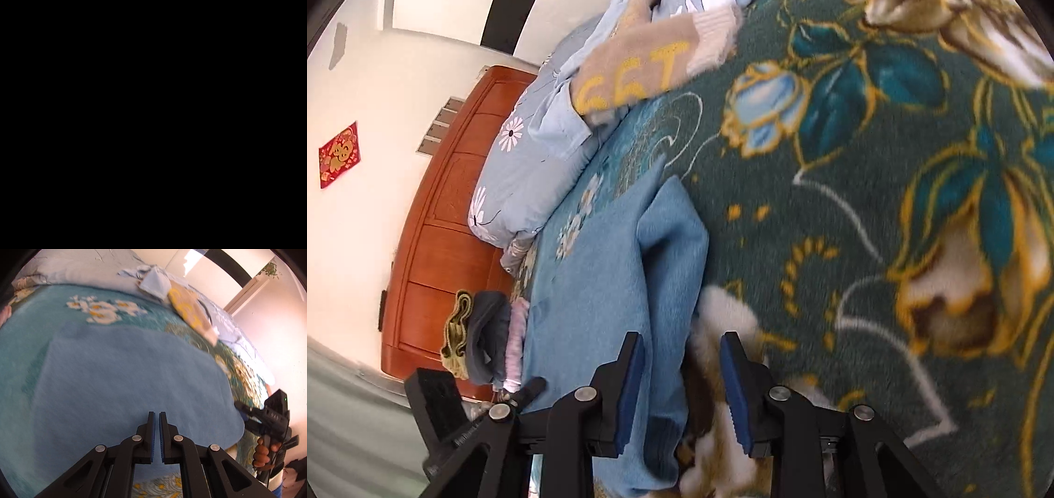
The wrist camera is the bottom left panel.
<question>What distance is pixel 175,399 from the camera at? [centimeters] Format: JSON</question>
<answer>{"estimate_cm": 15.8}</answer>
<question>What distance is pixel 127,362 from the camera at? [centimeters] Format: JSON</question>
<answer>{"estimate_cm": 15.5}</answer>
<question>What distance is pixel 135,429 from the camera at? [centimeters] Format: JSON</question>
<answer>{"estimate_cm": 12.4}</answer>
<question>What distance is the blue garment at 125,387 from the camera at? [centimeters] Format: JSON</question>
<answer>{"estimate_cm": 13.9}</answer>
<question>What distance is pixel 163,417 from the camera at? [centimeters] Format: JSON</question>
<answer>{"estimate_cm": 11.1}</answer>
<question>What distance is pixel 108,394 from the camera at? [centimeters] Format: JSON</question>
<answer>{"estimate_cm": 12.8}</answer>
